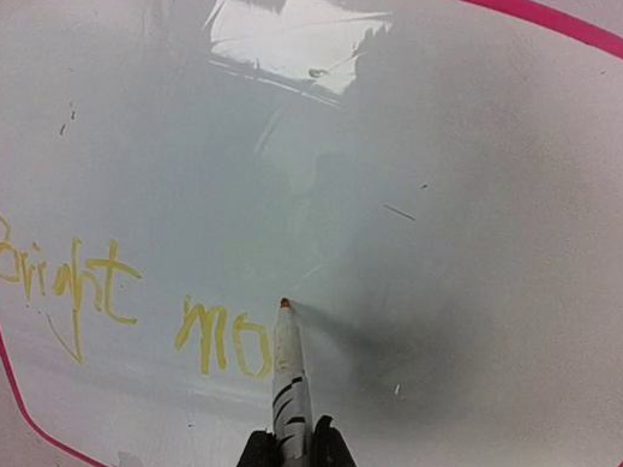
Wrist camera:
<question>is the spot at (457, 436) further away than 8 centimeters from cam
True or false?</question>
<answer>True</answer>
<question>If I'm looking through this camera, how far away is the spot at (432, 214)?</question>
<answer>The camera is 12.6 centimeters from the spot at (432, 214).</answer>
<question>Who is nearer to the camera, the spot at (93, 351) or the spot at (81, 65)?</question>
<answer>The nearer one is the spot at (81, 65).</answer>
